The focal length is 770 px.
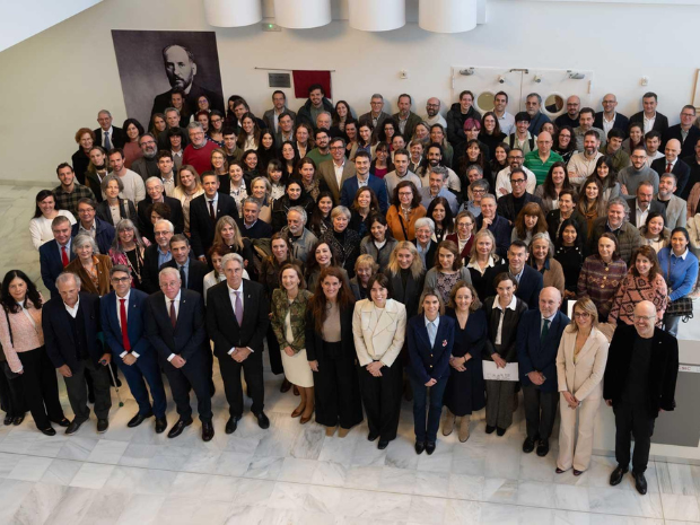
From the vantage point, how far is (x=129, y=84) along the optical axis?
40.0 feet

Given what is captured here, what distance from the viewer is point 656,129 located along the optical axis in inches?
409

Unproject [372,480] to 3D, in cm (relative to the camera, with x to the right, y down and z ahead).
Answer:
(19, 187, 659)

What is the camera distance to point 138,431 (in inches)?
287

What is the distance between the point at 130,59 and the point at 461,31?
5.22 m

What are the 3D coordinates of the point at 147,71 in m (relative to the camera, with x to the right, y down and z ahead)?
(-3.20, -3.01, 12.08)

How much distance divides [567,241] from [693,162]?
3039mm

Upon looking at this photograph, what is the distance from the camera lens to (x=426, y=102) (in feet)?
37.6

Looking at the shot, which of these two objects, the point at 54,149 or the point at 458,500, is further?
the point at 54,149

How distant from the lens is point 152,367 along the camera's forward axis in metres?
7.01

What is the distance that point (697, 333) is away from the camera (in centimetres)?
835

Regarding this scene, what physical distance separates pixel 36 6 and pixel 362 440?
20.6ft

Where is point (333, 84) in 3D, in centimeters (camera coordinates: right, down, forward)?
(-25, -271, 1169)

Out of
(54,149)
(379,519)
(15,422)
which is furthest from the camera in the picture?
(54,149)

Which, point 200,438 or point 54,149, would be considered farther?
point 54,149

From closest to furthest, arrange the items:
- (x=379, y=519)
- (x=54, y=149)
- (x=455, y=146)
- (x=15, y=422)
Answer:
(x=379, y=519)
(x=15, y=422)
(x=455, y=146)
(x=54, y=149)

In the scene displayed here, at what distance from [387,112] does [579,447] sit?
6.55m

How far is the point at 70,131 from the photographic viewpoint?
12731mm

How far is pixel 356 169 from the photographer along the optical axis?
8.97m

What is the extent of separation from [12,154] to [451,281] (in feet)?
31.4

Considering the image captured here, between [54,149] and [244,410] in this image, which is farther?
[54,149]

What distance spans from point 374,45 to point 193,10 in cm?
278

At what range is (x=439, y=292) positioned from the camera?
21.9 ft
